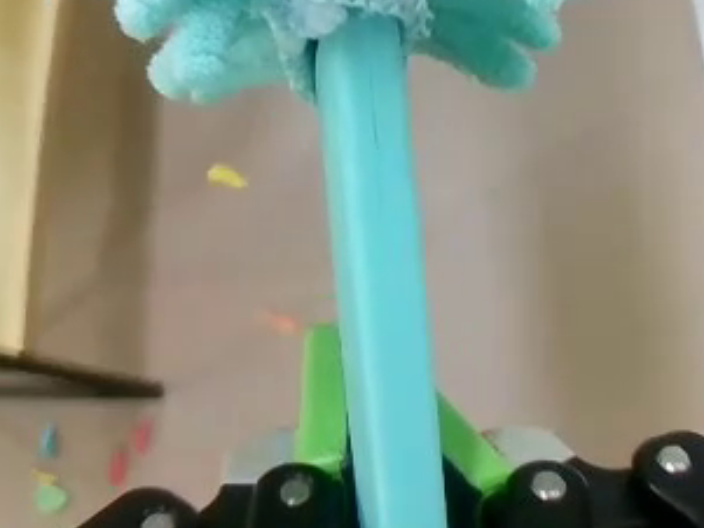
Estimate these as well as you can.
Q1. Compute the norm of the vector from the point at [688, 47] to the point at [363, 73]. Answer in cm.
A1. ~49.9 centimeters

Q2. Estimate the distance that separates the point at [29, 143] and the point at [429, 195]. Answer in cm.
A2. ~26.7 centimeters

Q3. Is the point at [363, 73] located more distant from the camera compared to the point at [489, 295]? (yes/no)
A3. no

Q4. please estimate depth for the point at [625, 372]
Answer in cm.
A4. ~50.9 centimeters

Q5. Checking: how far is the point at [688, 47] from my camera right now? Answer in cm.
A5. ~53.8 centimeters

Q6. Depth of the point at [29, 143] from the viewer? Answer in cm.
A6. ~50.5 centimeters

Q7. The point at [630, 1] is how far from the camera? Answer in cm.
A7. ~55.9 centimeters

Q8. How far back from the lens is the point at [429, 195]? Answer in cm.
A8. ~57.2 centimeters

